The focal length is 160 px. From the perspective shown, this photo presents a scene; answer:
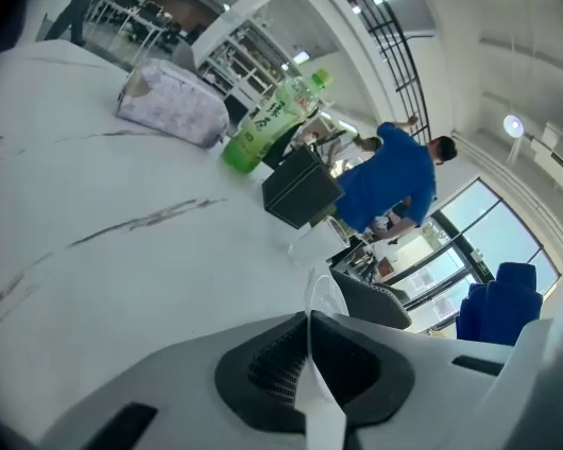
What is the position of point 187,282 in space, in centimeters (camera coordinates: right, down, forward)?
(-7.5, 4.5, 11.6)

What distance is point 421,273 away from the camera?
2.86 meters

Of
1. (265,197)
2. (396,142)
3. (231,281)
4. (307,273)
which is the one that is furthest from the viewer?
(396,142)

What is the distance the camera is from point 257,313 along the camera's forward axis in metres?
0.14

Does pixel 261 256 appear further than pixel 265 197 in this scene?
No

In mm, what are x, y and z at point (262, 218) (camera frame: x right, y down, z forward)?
(-29, -11, 250)

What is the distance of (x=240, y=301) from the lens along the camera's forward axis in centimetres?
13.5

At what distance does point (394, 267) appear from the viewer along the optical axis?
3392 mm

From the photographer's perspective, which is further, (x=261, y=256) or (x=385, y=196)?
(x=385, y=196)

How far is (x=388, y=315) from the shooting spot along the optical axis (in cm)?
32.1

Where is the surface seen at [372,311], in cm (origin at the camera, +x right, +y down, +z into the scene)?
(21.9, 21.4, 32.4)

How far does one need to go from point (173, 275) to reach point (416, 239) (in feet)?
15.95

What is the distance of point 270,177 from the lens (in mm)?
304

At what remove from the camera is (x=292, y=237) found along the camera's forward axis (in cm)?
27.9

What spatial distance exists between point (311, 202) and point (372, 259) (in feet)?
11.53

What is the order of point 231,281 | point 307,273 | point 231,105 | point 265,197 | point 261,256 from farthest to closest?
point 231,105 → point 265,197 → point 307,273 → point 261,256 → point 231,281

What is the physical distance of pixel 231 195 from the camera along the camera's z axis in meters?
0.22

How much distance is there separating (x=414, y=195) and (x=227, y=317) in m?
1.03

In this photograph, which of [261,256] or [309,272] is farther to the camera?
[309,272]

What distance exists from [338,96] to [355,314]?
499.9 cm

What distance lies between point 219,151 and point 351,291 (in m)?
0.41

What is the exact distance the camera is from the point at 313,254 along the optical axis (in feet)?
0.76

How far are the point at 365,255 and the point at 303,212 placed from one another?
340.2cm
